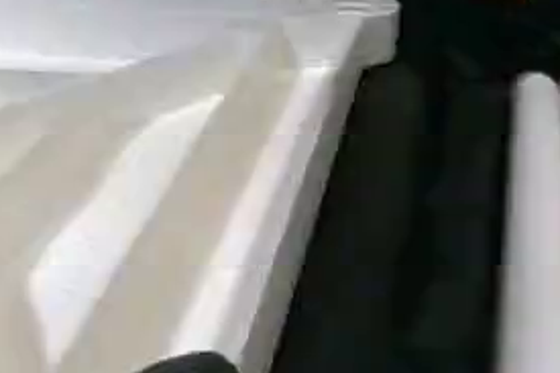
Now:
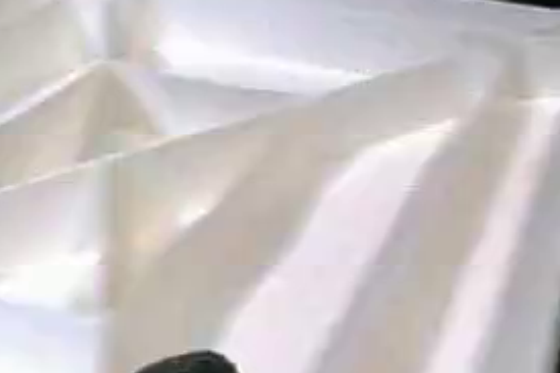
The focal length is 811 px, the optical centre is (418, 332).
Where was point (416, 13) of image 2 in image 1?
[187, 6]
